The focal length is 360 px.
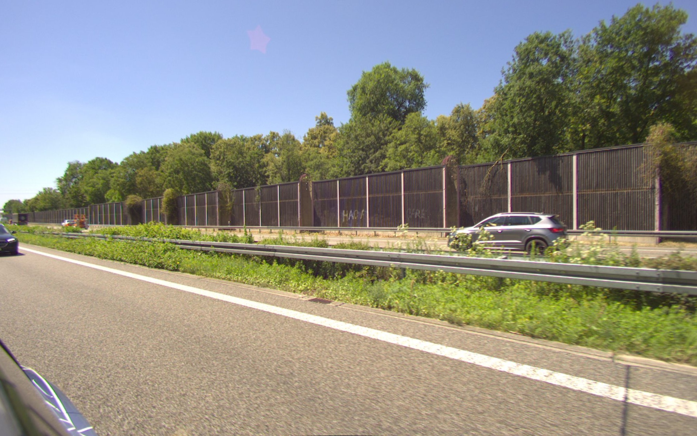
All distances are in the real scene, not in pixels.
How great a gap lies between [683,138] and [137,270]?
104 ft

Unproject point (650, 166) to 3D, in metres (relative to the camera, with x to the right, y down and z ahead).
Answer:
(16.64, -2.64, 19.59)

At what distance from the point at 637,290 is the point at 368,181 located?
2809cm

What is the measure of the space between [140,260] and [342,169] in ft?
128

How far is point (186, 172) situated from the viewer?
59236 mm

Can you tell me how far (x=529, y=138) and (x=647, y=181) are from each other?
292 inches

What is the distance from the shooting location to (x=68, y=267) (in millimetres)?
12310

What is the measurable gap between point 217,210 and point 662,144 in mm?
44704

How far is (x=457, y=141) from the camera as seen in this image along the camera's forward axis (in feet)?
151

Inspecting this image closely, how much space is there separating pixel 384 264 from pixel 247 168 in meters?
64.9

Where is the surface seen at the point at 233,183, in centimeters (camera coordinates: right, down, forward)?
(-2017, -601, 6663)

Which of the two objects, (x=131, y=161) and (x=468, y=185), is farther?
(x=131, y=161)

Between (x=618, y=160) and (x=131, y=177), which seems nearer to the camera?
(x=618, y=160)

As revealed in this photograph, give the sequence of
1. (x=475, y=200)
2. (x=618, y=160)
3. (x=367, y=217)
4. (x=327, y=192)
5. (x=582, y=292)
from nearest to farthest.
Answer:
1. (x=582, y=292)
2. (x=618, y=160)
3. (x=475, y=200)
4. (x=367, y=217)
5. (x=327, y=192)

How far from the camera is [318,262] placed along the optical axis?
9242 millimetres

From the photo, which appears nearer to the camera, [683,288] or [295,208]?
[683,288]

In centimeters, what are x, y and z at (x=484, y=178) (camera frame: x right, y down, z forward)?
(1037, -268, 2651)

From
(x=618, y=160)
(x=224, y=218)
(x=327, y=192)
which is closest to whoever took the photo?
(x=618, y=160)

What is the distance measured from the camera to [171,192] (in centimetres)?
5946

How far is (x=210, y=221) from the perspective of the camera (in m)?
50.1

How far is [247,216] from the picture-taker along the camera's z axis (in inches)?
1801

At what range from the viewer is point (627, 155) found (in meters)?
20.3

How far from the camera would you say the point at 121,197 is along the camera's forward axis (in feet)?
258
